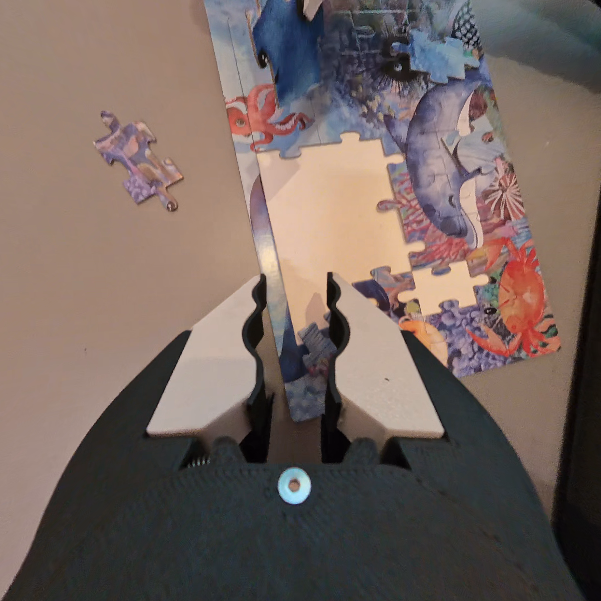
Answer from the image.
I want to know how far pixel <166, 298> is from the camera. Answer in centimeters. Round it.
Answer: Somewhere near 17 centimeters.
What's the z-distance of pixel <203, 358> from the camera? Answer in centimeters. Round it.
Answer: I'd say 8 centimeters.
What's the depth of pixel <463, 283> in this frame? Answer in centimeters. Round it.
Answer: It's 20 centimeters away.
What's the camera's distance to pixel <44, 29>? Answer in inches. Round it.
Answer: The camera is 7 inches from pixel <44, 29>.
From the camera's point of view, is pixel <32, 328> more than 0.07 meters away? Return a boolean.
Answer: true
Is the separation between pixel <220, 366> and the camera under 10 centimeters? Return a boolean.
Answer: true
